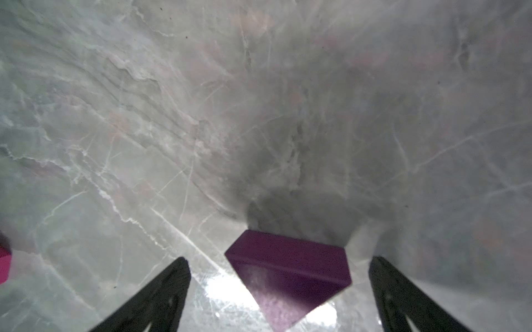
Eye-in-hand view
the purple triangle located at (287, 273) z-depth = 3.3 in
